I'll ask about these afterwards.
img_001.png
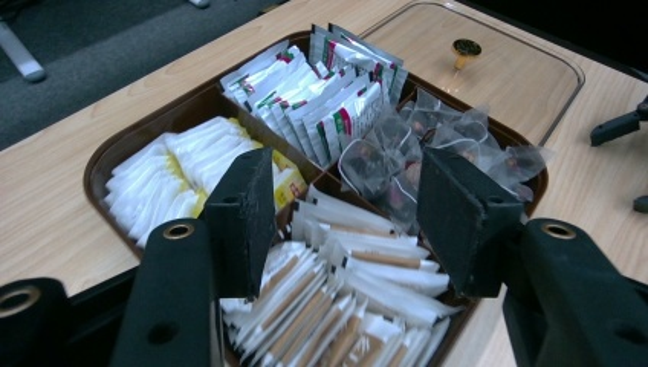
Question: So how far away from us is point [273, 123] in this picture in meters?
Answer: 0.273 metres

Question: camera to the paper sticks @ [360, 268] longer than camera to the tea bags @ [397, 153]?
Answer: No

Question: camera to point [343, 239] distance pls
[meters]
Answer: 0.211 metres

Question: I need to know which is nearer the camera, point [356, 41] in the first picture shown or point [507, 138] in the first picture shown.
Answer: Point [507, 138] in the first picture shown

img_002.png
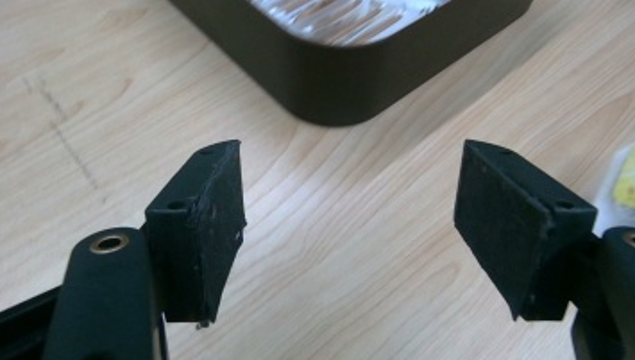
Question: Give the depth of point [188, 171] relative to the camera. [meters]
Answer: 0.091 metres

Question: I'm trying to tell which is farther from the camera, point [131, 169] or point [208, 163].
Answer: Point [131, 169]

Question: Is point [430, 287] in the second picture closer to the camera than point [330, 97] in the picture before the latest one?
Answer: Yes

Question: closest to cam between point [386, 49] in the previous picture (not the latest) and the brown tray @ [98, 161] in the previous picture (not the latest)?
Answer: The brown tray @ [98, 161] in the previous picture (not the latest)

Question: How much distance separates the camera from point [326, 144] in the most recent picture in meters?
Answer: 0.238 metres

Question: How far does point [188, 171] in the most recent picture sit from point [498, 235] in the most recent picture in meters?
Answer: 0.074 metres

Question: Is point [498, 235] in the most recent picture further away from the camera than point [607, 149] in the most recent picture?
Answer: No

